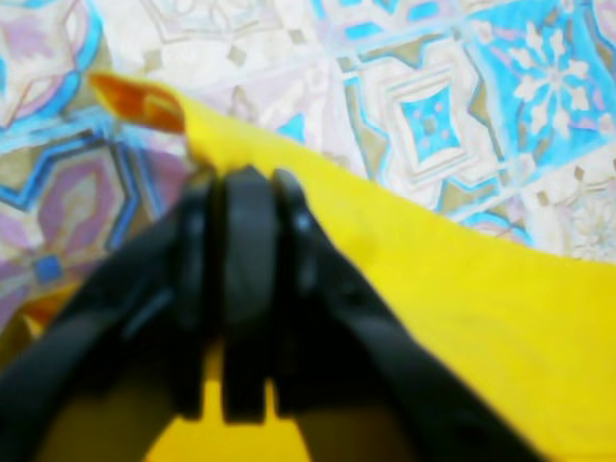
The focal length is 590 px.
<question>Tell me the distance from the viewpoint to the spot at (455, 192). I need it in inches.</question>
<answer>Roughly 10.9 inches.</answer>
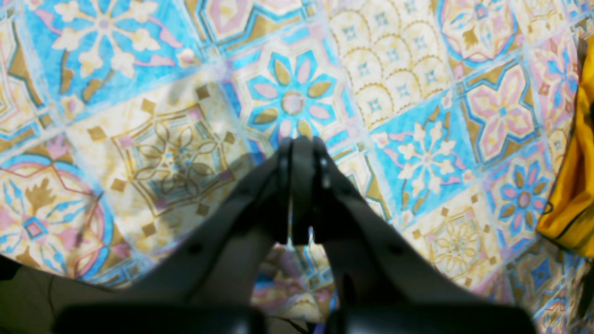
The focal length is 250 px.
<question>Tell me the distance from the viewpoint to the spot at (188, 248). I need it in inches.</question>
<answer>Roughly 2.5 inches.</answer>
